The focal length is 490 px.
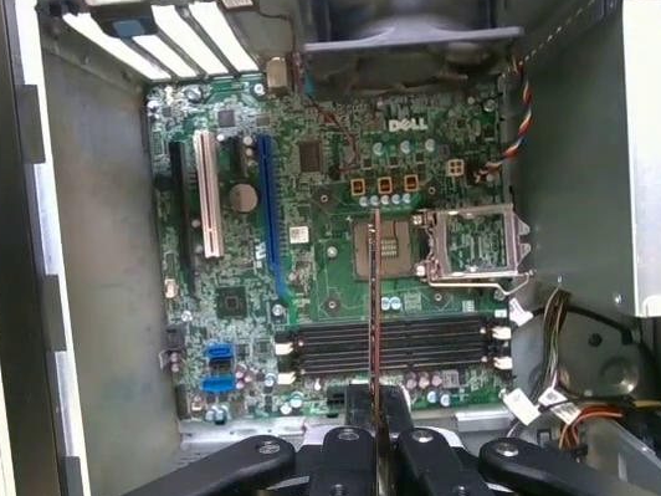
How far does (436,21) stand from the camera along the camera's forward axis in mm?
197

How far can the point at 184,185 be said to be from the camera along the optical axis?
34.1cm

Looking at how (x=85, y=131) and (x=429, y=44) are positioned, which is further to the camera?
(x=85, y=131)

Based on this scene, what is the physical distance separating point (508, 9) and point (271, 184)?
7.55 inches

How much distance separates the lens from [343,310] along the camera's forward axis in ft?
1.15

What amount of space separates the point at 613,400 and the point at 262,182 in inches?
10.77

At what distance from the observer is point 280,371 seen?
0.34m

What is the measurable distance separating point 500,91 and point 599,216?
0.14 meters

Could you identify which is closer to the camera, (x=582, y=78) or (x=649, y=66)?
(x=649, y=66)

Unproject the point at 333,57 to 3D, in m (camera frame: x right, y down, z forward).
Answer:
(0.001, -0.081, 0.210)

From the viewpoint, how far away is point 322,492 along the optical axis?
0.09m

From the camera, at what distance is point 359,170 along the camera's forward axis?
342mm

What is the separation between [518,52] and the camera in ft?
1.00

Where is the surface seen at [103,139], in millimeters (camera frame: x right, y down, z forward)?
(-135, -64, 293)

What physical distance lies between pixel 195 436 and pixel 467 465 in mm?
304

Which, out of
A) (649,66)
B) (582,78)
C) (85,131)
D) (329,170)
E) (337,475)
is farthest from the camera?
(329,170)

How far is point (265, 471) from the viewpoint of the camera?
0.335 feet

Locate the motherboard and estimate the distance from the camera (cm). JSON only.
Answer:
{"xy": [327, 271], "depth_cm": 34.8}
